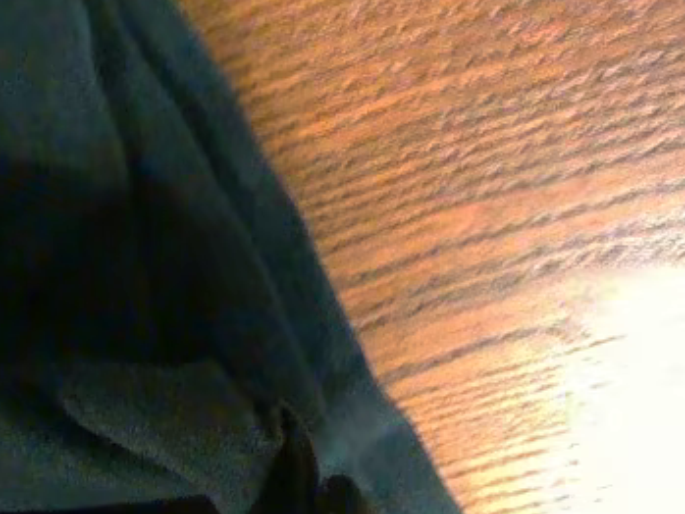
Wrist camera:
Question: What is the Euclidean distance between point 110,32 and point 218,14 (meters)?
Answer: 0.018 m

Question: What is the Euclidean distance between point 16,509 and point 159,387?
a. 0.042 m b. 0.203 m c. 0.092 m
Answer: a

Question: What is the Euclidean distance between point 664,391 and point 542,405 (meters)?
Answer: 0.021 m

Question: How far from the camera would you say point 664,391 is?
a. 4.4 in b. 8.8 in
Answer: a

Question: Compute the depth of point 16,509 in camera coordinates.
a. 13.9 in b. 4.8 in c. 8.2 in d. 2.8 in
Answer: b

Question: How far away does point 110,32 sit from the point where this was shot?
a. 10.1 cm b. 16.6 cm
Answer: a

